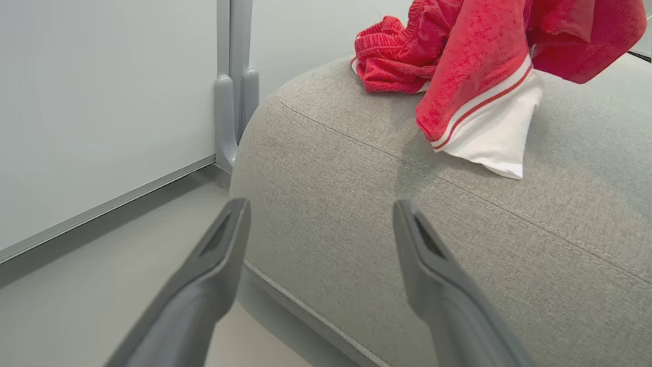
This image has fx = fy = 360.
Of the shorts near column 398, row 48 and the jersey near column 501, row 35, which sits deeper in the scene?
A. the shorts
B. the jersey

A

